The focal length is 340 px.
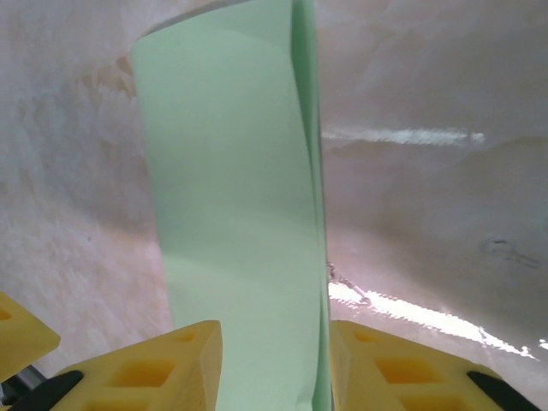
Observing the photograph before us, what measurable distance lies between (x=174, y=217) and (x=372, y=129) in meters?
0.107

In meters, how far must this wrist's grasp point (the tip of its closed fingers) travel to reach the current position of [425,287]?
0.050

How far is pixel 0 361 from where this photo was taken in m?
0.100

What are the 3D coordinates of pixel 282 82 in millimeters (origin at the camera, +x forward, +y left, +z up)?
(119, -3, 45)

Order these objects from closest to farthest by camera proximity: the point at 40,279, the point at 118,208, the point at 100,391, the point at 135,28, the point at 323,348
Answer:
the point at 100,391 → the point at 323,348 → the point at 135,28 → the point at 118,208 → the point at 40,279

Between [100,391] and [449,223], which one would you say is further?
[449,223]

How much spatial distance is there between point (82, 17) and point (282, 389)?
8.37 inches

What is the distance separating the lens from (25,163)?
257mm

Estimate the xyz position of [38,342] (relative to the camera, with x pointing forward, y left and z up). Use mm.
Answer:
(109, 77, -43)

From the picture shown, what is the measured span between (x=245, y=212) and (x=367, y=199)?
0.053 m

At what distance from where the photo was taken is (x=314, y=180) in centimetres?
12.0

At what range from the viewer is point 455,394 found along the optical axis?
5.7 cm

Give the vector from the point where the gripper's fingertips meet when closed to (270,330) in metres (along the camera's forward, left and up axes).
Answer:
(0.055, 0.002, -0.018)

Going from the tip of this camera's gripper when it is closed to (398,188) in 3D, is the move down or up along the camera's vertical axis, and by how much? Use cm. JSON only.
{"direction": "up", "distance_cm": 4.2}

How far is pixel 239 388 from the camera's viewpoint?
168 mm

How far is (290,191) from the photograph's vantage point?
12.7cm

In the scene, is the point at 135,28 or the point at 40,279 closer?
the point at 135,28

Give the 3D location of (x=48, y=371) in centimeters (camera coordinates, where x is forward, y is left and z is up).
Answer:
(34.0, 23.1, -16.6)

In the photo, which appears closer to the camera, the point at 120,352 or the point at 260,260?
the point at 120,352

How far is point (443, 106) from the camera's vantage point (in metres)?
0.093

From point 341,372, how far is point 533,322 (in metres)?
0.058

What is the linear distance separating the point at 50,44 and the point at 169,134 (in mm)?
114

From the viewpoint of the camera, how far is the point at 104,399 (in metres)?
0.057

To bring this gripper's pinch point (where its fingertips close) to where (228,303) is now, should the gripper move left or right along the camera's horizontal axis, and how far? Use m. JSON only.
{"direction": "left", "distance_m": 0.022}

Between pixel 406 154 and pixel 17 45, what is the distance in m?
0.262

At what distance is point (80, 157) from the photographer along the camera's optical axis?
0.209 m

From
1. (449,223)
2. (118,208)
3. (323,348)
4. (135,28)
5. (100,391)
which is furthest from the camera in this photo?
(118,208)
